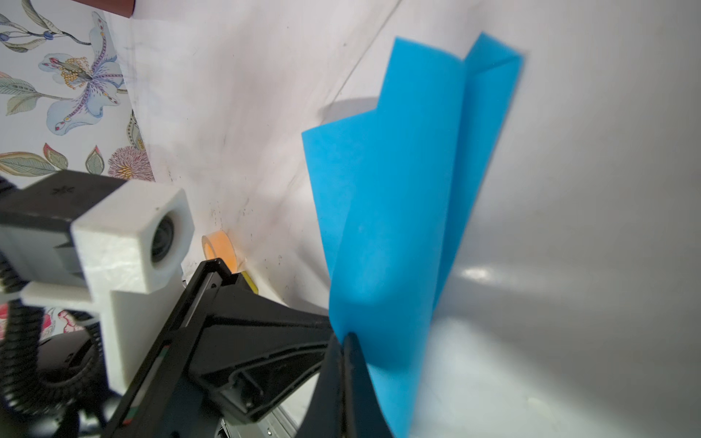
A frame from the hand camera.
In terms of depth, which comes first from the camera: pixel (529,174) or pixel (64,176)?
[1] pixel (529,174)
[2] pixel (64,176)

1

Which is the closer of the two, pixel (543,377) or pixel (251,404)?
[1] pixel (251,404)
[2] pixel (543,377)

2

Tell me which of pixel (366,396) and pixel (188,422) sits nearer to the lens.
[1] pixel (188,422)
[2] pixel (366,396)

2

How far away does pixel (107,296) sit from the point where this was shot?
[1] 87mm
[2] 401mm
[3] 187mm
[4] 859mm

1

